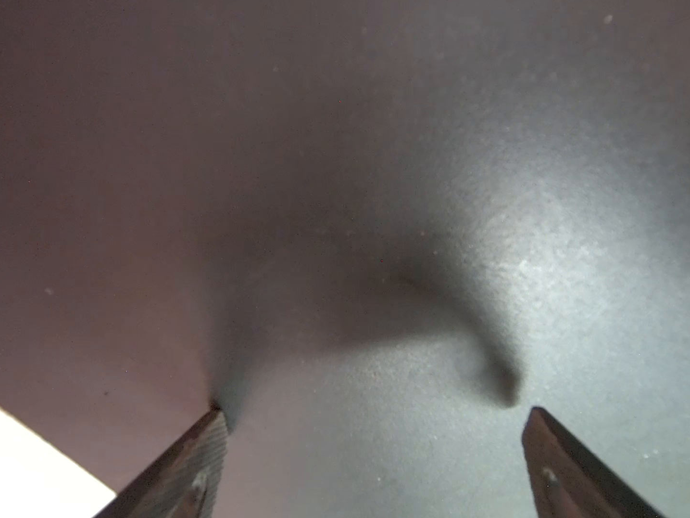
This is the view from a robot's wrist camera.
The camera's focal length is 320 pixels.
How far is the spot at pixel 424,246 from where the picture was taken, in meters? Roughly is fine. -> I'd estimate 0.08 meters.
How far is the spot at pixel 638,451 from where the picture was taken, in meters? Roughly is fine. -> I'd estimate 0.12 meters.
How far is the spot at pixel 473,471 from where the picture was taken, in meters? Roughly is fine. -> I'd estimate 0.12 meters.
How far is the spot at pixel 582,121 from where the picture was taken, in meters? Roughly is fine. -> I'd estimate 0.06 meters.
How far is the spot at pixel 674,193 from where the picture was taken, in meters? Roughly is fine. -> I'd estimate 0.07 meters.
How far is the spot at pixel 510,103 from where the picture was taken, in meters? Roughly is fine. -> I'd estimate 0.06 meters.
